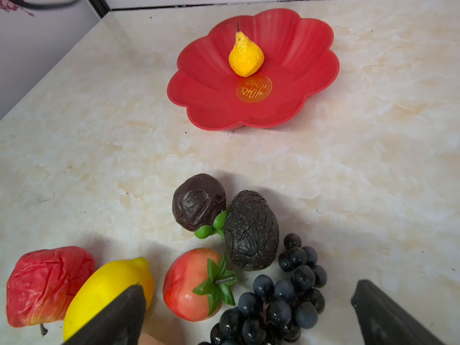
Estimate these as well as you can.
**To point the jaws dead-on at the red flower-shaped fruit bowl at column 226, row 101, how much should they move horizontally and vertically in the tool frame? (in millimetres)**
left by 42 / up by 23

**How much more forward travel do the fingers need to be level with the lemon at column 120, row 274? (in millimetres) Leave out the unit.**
81

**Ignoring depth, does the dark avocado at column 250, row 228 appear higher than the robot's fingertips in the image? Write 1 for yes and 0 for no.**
1

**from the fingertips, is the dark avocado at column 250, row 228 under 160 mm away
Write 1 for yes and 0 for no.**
1

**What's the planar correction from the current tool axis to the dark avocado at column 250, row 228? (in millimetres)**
left by 1 / down by 45

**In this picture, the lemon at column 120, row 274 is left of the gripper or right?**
left

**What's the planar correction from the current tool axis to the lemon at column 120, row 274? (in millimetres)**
left by 124 / down by 86

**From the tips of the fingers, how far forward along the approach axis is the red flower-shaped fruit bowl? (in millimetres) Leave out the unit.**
313

